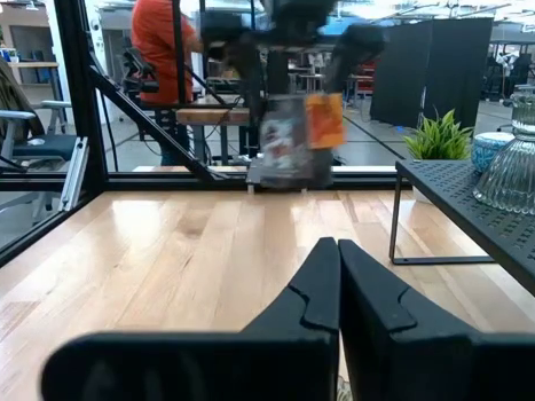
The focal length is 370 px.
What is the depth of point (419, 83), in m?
4.364
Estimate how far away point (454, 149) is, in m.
0.660
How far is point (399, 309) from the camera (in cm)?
6.6
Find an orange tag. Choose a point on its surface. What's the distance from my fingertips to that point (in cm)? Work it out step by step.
Where the fingertips would meet: at (340, 259), depth ≈ 10.9 cm
Orange tag: at (324, 124), depth ≈ 35.6 cm
Ahead = object depth − fingertip depth = 35.6 − 10.9 = 24.7 cm
Right of the fingertips ≈ 0.9 cm
Down from the fingertips ≈ -8.7 cm
Distance = √(ahead² + right² + down²) = √(24.7² + 0.9² + (-8.7)²) = 26.2 cm
